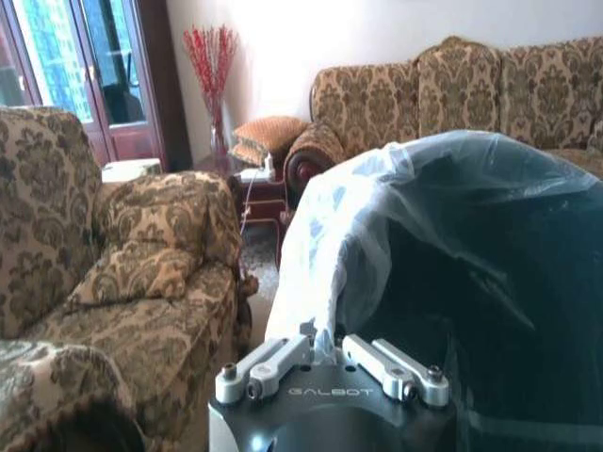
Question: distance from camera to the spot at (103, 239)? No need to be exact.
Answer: 126cm.

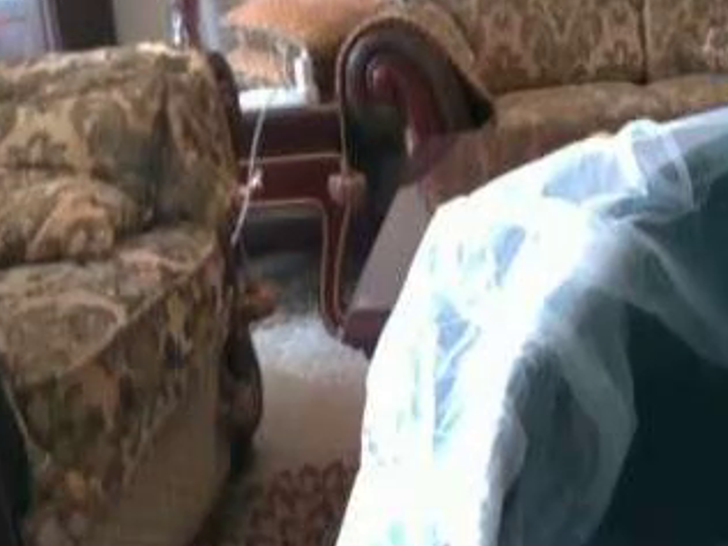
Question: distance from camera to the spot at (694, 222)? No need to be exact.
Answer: 19cm.

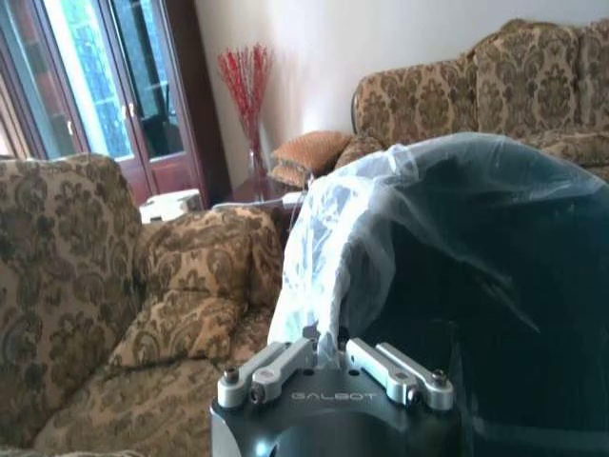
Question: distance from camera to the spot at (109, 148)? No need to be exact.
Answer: 240cm.

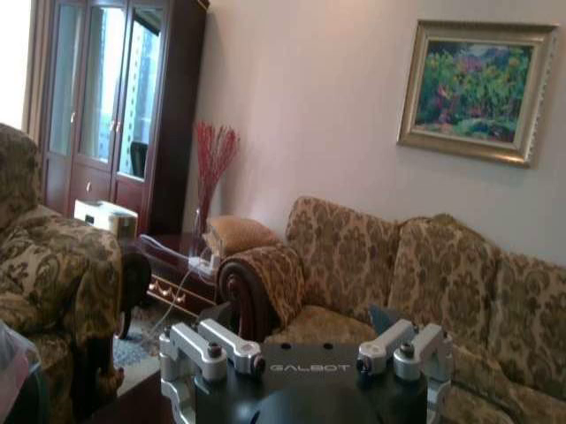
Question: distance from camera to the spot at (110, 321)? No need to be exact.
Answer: 110cm.

